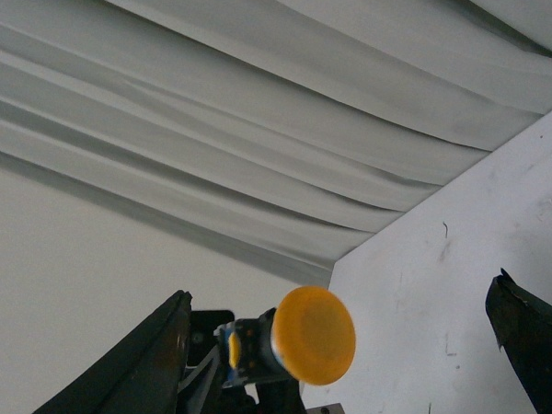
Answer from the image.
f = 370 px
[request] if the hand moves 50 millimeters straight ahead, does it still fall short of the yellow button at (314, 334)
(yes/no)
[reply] No.
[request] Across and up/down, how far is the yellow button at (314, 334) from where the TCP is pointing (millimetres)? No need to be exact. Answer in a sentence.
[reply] The planar move that aligns the end effector with the yellow button at (314, 334) is 0 millimeters left and 46 millimeters down.
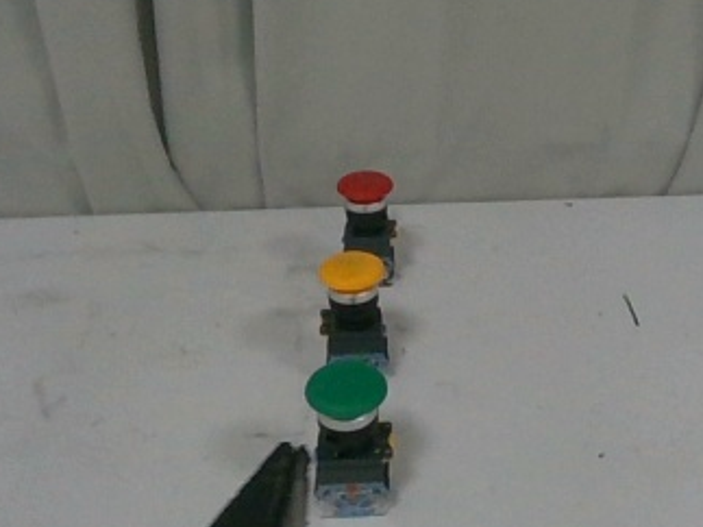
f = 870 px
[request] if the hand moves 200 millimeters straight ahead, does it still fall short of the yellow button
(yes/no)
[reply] Yes.
